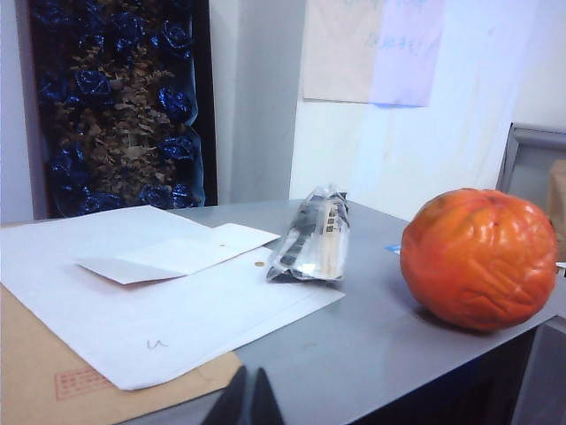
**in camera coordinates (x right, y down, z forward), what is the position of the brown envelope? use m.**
[-0.089, 0.059, 0.151]

